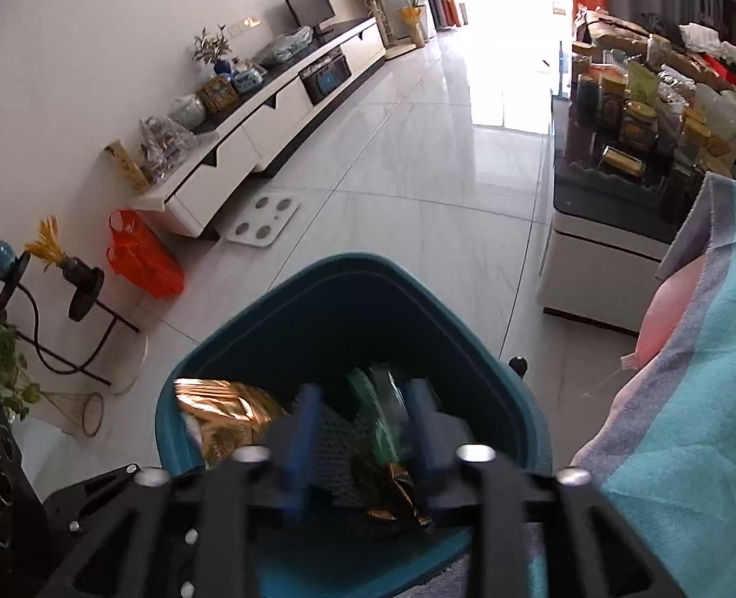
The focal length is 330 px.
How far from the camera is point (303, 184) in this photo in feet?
4.76

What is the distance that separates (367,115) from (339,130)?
194 mm

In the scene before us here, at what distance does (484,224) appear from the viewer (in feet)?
3.50

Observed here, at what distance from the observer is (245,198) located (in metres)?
1.52

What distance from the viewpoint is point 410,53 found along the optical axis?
7.235 ft

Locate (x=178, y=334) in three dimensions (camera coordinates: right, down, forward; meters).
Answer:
(-0.750, 0.134, 1.160)

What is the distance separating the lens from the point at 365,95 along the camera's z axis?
1853 mm

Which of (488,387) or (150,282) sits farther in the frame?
(150,282)

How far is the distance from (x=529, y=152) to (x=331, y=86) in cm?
121.8

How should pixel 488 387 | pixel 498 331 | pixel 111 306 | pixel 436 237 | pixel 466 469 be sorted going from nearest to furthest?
pixel 466 469 < pixel 488 387 < pixel 498 331 < pixel 436 237 < pixel 111 306

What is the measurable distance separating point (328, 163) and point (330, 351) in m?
1.41

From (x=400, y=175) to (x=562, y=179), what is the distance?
847 mm

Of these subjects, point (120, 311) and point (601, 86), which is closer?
point (601, 86)

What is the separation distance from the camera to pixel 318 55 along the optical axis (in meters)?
1.54

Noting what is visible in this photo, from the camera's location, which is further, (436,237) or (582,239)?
(436,237)

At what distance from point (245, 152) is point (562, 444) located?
1.62m

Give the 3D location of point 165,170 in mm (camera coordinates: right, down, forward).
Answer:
(-865, -565, 1156)

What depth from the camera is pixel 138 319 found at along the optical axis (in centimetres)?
130.3

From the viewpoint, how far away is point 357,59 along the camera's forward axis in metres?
1.85

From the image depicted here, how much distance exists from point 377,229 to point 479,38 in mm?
2511

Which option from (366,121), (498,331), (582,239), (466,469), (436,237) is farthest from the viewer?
(366,121)

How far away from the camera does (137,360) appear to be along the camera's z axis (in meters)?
1.16

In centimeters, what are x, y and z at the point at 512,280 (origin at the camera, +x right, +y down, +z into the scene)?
(42.8, -5.8, 92.0)
